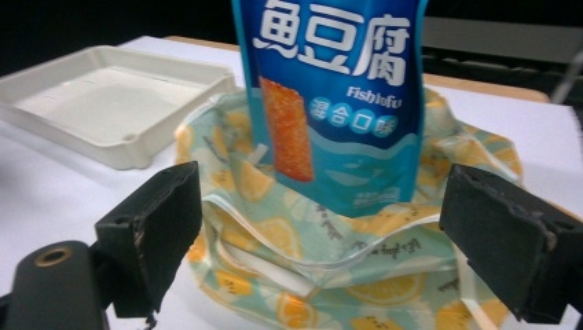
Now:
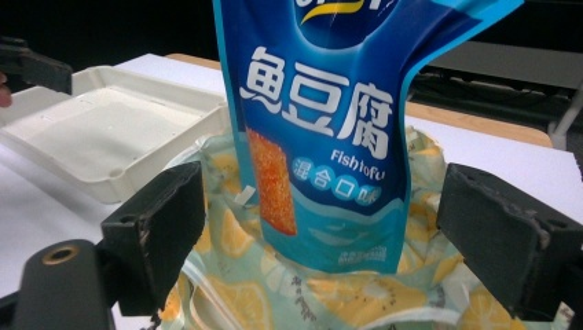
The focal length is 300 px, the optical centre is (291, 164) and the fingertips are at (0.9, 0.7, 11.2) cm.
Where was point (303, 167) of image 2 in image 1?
[320, 106]
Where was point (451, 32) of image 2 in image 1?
out of view
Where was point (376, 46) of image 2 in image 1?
out of view
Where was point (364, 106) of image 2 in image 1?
[380, 38]
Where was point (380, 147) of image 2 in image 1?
[397, 74]
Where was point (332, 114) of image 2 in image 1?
[347, 52]
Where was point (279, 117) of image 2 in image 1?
[295, 61]
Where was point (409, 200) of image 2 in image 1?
[421, 138]
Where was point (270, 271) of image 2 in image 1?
[294, 203]
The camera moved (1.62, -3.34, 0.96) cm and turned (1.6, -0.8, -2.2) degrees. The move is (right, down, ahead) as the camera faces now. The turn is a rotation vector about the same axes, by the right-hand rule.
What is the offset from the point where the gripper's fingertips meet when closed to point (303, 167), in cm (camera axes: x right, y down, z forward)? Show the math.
In image 1: (320, 106)
Lens distortion: small
Without the rotation = (320, 106) rotated by (-1.6, 0.8, 2.2) degrees = (326, 116)
Parallax in y = 116 - 167 = -51 px
Pixels from centre = 116 - 164 = -48 px
Depth = (focal length · move down - pixels from centre · move ahead) / parallax = (300 · (-3.34) - (-48) · 0.96) / (-51) = (-1002 - (-46.08)) / (-51) = -955.92 / (-51) = 18.7 cm
Right of the camera = (x - centre x) · depth / focal length = (303 - 291) · 18.7 / 300 = 0.7 cm
Down from the camera = (y - centre y) · depth / focal length = (167 - 164) · 18.7 / 300 = 0.2 cm
From the fingertips = (right, down, depth) - fingertips = (0.7, 0.2, 18.7) - (0.9, 0.7, 11.2) = (-0.2, -0.5, 7.5) cm
Is that point where the fingertips would close? no
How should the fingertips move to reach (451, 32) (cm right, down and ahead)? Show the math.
In image 1: out of view, so can't triangulate
Depth ≈ 12.6 cm
Right of the camera = (x - centre x) · depth / focal length = (451 - 291) · 12.6 / 300 = 6.7 cm
Down from the camera = (y - centre y) · depth / focal length = (32 - 164) · 12.6 / 300 = -5.5 cm
From the fingertips = (right, down, depth) - fingertips = (6.7, -5.5, 12.6) - (0.9, 0.7, 11.2) = (5.8, -6.2, 1.4) cm
Is that point where the fingertips would close? no
